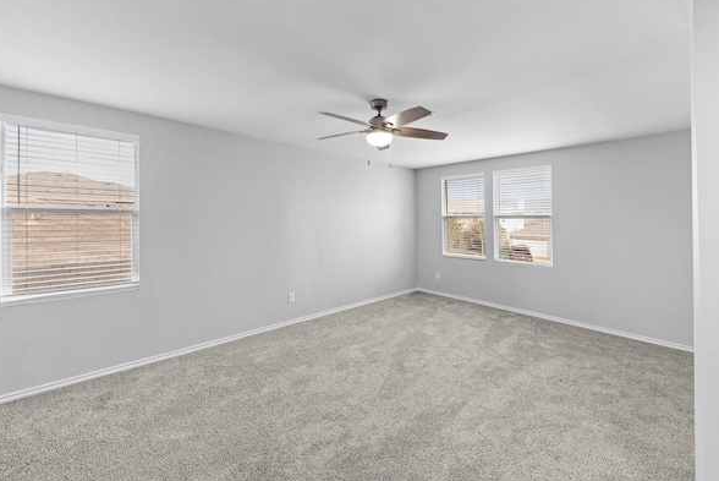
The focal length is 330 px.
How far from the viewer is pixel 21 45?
76.9 inches

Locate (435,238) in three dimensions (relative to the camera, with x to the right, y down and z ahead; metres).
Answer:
(1.41, -0.04, 6.14)

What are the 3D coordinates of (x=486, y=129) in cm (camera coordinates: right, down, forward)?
(138, -121, 366)

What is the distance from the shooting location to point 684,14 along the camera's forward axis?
5.50 ft

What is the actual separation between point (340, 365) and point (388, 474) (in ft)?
4.70

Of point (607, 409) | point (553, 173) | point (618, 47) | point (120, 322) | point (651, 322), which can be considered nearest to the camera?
point (618, 47)

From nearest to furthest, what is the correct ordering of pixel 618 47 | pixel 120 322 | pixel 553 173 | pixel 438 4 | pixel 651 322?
pixel 438 4
pixel 618 47
pixel 120 322
pixel 651 322
pixel 553 173

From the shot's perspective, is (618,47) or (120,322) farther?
(120,322)

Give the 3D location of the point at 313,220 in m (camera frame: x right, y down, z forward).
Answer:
(-0.66, -0.28, 4.73)

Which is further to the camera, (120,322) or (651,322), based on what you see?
(651,322)

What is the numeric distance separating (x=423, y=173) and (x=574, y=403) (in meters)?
4.54

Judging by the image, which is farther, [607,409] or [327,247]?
[327,247]

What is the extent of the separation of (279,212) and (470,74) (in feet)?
9.22

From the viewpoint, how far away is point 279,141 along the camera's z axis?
4.25 meters

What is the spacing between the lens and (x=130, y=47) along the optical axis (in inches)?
77.6

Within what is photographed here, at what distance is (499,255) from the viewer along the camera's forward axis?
17.3ft

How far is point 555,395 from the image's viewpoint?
8.71 ft

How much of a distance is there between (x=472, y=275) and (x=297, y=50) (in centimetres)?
459

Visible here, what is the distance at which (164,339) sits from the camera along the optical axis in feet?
11.0

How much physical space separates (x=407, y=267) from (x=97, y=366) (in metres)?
4.78

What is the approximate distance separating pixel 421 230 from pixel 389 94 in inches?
155

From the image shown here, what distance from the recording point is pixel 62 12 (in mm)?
1652

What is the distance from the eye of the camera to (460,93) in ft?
8.83
